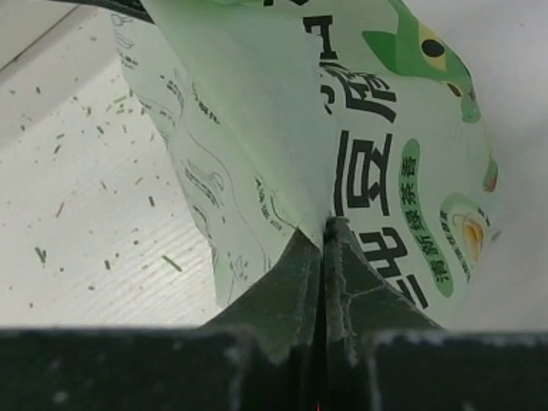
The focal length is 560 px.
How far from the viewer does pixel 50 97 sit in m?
0.42

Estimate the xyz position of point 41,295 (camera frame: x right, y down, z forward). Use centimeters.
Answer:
(-15.3, 5.9, 38.9)

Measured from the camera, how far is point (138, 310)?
36.6cm

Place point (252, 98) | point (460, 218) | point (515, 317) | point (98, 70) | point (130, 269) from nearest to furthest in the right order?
point (252, 98) → point (460, 218) → point (515, 317) → point (130, 269) → point (98, 70)

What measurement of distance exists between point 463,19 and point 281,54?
0.24m

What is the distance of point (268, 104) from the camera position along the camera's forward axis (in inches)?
5.28

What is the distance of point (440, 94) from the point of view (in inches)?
7.87

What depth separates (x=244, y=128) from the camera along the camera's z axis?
0.437 feet

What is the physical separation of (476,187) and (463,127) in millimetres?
25

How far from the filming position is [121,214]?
0.38 metres

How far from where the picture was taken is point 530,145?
1.013ft

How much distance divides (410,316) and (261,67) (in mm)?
77

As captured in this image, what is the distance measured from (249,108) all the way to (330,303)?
0.06m

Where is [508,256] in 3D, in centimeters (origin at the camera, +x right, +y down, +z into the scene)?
(13.2, 2.9, 30.3)

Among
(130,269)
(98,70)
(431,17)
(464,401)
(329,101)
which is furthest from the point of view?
(98,70)

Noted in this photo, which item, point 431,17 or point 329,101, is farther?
point 431,17

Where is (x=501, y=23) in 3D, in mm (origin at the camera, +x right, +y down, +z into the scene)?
(141, -113, 325)

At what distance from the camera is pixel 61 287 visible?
1.266ft

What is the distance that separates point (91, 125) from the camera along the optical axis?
1.318 feet

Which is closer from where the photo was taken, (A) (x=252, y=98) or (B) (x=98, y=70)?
(A) (x=252, y=98)

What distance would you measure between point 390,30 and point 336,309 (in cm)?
13.7

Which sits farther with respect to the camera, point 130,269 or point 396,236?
point 130,269

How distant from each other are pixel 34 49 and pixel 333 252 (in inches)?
15.31
